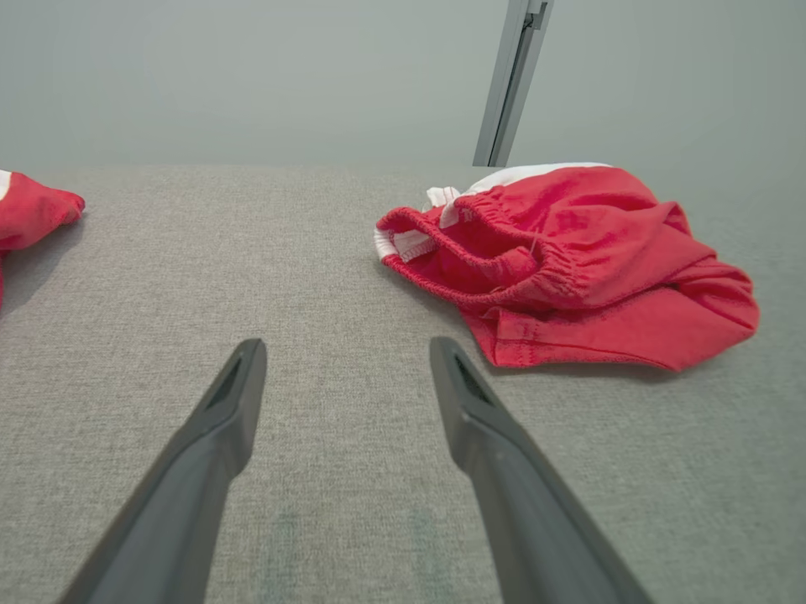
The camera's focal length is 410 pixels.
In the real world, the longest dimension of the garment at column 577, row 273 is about 7.2 inches.
